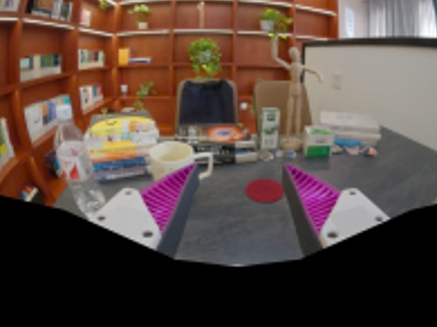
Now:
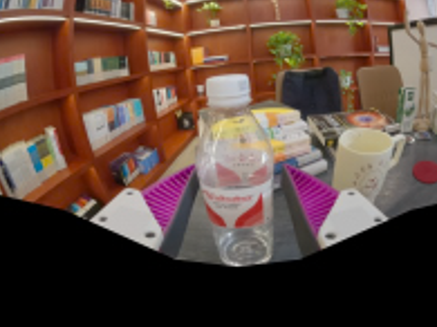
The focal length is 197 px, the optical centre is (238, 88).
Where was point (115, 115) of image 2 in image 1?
[48, 110]
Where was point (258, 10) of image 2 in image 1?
[185, 16]
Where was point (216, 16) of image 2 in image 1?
[145, 19]
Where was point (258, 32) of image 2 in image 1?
[182, 37]
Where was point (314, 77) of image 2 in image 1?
[211, 88]
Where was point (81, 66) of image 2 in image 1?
[25, 62]
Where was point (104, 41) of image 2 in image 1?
[44, 38]
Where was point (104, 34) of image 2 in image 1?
[45, 32]
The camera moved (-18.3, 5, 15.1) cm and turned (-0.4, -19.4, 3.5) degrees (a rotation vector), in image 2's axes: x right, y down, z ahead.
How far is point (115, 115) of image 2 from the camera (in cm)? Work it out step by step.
In image 1: (48, 110)
Lens distortion: too large to triangulate
Depth ≈ 130.6 cm
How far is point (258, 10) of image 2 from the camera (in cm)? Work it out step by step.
In image 1: (185, 16)
Lens distortion: too large to triangulate
Depth ≈ 240.0 cm
